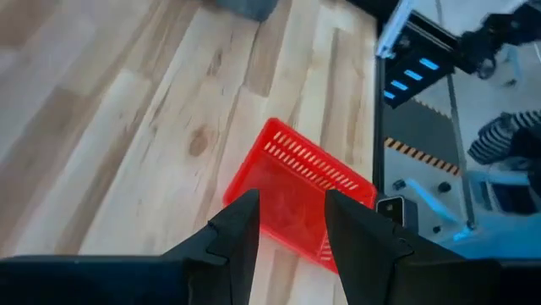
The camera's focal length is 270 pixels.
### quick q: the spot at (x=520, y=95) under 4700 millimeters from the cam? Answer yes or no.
yes

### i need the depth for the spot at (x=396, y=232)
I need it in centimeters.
6.9 centimeters

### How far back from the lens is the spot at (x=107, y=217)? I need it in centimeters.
25.8 centimeters

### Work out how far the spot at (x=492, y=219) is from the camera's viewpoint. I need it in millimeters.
1120 millimeters

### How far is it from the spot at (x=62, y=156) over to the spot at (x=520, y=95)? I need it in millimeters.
3425 millimeters

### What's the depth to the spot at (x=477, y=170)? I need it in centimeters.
117.6 centimeters

